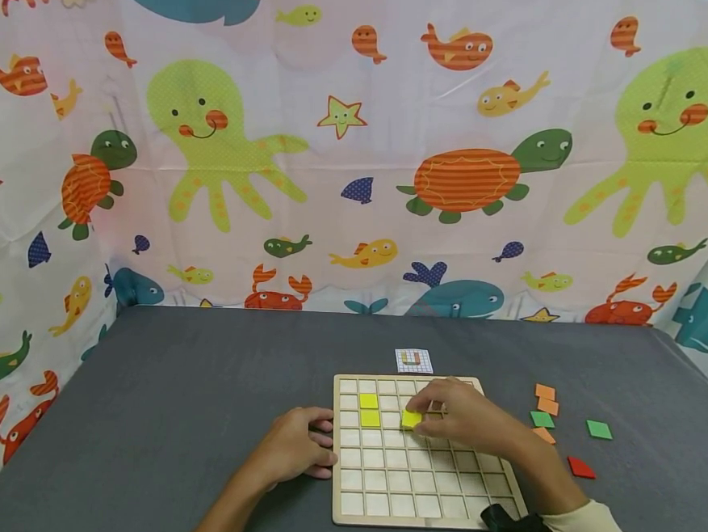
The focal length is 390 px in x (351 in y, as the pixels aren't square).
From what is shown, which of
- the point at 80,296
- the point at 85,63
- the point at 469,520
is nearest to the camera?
the point at 469,520

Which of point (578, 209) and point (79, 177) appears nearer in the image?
point (79, 177)

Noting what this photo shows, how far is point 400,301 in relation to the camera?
73.7 cm

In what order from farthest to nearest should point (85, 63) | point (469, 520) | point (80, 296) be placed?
point (80, 296) > point (85, 63) > point (469, 520)

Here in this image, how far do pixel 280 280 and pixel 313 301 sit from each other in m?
0.079

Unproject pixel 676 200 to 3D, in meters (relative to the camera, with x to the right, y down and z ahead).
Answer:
(0.464, -0.105, 0.612)

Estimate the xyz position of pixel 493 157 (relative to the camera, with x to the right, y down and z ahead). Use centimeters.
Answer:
(19.6, -17.1, 57.7)

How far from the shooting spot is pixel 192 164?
577mm

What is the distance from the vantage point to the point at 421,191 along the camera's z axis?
0.605 meters

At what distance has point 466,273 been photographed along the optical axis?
2.294ft

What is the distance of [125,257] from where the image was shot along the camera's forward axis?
27.42 inches

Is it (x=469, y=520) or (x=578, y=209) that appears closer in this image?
(x=469, y=520)

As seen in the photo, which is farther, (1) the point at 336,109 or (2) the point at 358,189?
(2) the point at 358,189

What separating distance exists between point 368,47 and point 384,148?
0.460 feet

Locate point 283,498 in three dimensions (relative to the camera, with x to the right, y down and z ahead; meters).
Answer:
(-0.084, 0.306, 0.455)

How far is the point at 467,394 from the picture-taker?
0.472 m

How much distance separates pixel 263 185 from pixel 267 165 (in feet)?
0.116

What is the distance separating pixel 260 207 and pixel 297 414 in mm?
349

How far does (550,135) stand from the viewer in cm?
55.2

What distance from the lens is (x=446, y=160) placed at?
577 mm

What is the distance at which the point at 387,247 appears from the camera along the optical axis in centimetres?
66.8

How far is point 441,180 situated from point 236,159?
307 mm

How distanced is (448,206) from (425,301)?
21.1cm
